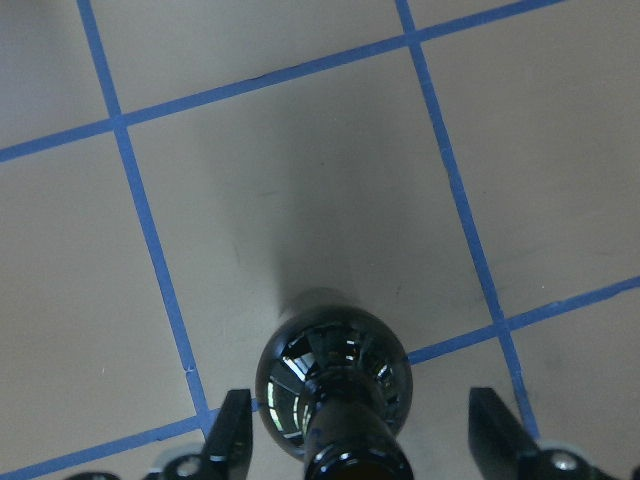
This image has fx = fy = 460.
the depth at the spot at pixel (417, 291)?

14.4in

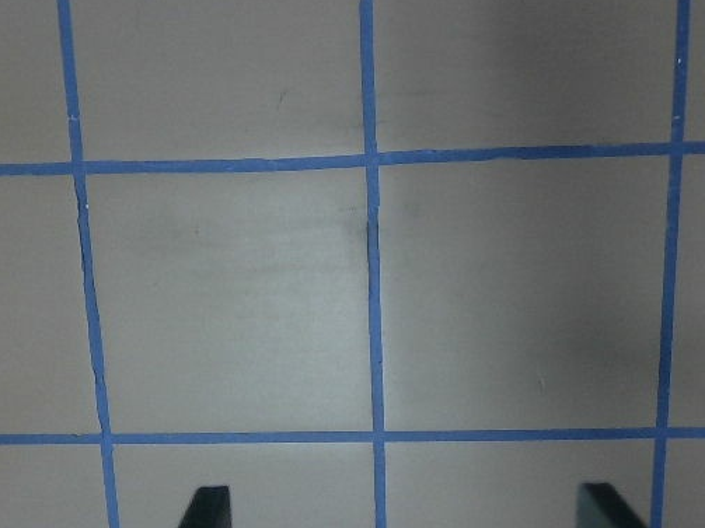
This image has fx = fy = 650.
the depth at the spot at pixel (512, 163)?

20.5in

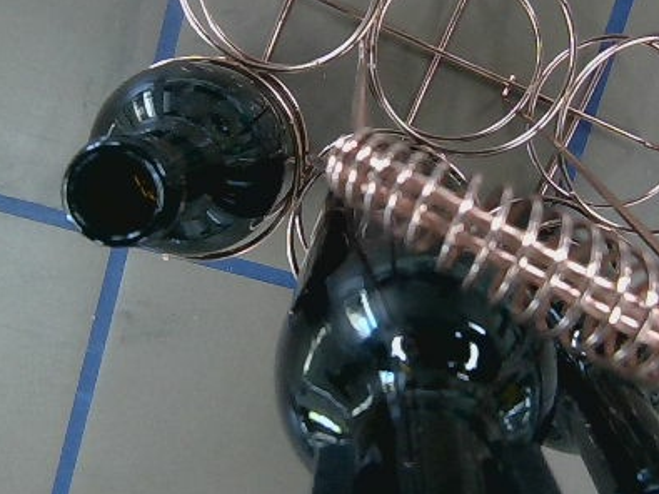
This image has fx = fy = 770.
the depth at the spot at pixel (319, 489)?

5.5in

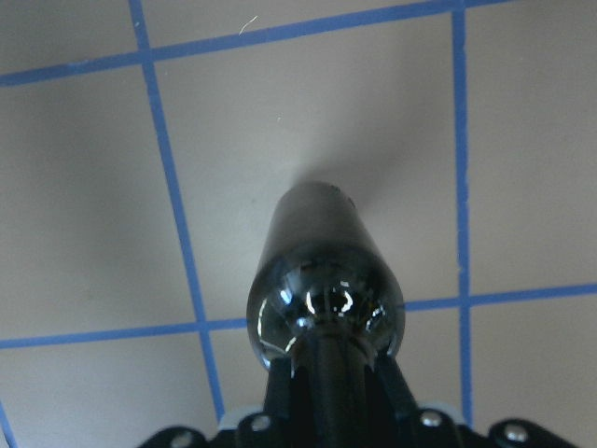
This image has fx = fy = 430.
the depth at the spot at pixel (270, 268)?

7.4in

